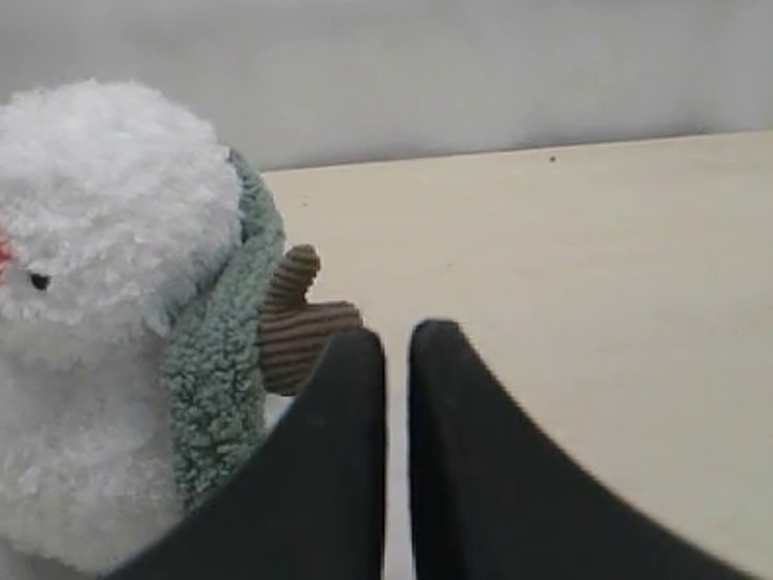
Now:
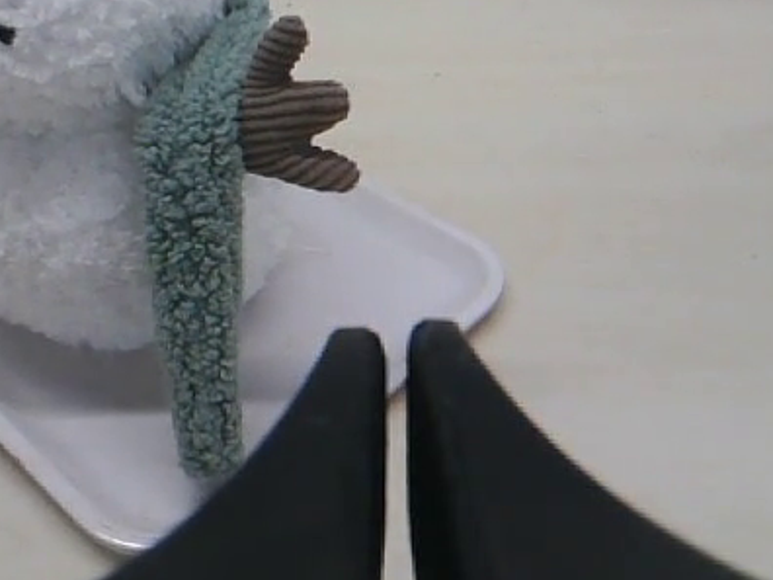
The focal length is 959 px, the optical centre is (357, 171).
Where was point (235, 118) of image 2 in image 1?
[254, 343]
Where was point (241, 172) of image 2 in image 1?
[262, 395]
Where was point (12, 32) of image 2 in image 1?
[46, 279]
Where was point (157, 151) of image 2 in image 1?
[182, 380]
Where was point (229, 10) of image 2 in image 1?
[246, 237]
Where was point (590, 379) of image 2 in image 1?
out of view
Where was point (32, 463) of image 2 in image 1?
out of view
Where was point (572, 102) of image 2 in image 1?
[585, 286]
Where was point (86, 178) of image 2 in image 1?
[115, 409]
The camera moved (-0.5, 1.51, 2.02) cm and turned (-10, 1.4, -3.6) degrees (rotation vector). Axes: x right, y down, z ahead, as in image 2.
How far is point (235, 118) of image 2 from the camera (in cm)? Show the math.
In image 1: (254, 343)
Lens distortion: small
Without the rotation = (254, 343) rotated by (10, -1.4, 3.6) degrees = (227, 167)
Disparity in y = 167 - 118 = 49 px
Pixels from centre = 167 - 171 = -4 px
Depth = (focal length * move down - pixels from centre * move ahead) / disparity = (959 * 1.51 - (-4) * 2.02) / 49 = (1448.09 - (-8.08)) / 49 = 1456.17 / 49 = 29.7 cm
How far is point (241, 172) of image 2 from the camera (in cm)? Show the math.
In image 1: (262, 395)
Lens distortion: small
Without the rotation = (262, 395) rotated by (10, -1.4, 3.6) degrees = (232, 217)
Disparity in y = 217 - 172 = 45 px
Pixels from centre = 217 - 171 = 46 px
Depth = (focal length * move down - pixels from centre * move ahead) / disparity = (959 * 1.51 - 46 * 2.02) / 45 = (1448.09 - 92.92) / 45 = 1355.17 / 45 = 30.1 cm
